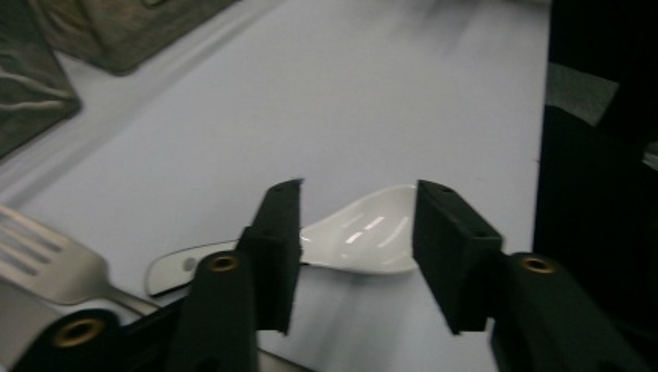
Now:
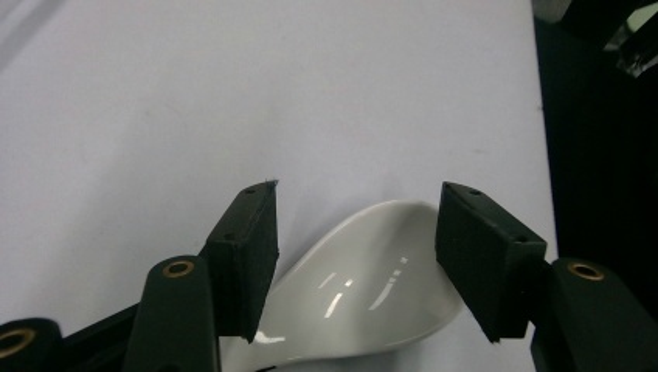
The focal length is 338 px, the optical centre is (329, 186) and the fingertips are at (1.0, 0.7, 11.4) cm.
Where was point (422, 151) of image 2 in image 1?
[436, 170]
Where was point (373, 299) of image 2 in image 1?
[381, 241]
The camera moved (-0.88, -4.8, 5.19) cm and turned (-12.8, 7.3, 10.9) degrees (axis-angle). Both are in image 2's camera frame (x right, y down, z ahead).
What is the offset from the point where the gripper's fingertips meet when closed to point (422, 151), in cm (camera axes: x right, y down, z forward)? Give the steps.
In image 1: (436, 170)
Lens distortion: small
Without the rotation = (436, 170) rotated by (12.8, -7.3, -10.9) degrees = (382, 78)
Disparity in y = 78 - 151 = -73 px
Pixels from centre = 78 - 186 = -108 px
Depth = (focal length * move down - pixels from centre * move ahead) / disparity = (338 * (-4.8) - (-108) * 5.19) / (-73) = (-1622.4 - (-560.52)) / (-73) = -1061.88 / (-73) = 14.5 cm
Right of the camera = (x - centre x) * depth / focal length = (422 - 329) * 14.5 / 338 = 4.0 cm
Down from the camera = (y - centre y) * depth / focal length = (151 - 186) * 14.5 / 338 = -1.5 cm
Offset = (right, down, depth) - fingertips = (4.0, -1.5, 14.5) - (1.0, 0.7, 11.4) = (3.0, -2.2, 3.1) cm
Between the fingers? no
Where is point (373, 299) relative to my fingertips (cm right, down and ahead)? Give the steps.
In image 1: (381, 241)
Lens distortion: small
Without the rotation = (381, 241) rotated by (12.8, -7.3, -10.9) degrees = (339, 159)
Disparity in y = 159 - 299 = -140 px
Pixels from centre = 159 - 186 = -27 px
Depth = (focal length * move down - pixels from centre * move ahead) / disparity = (338 * (-4.8) - (-27) * 5.19) / (-140) = (-1622.4 - (-140.13)) / (-140) = -1482.27 / (-140) = 10.6 cm
Right of the camera = (x - centre x) * depth / focal length = (373 - 329) * 10.6 / 338 = 1.4 cm
Down from the camera = (y - centre y) * depth / focal length = (299 - 186) * 10.6 / 338 = 3.5 cm
Offset = (right, down, depth) - fingertips = (1.4, 3.5, 10.6) - (1.0, 0.7, 11.4) = (0.4, 2.8, -0.8) cm
Between the fingers? no
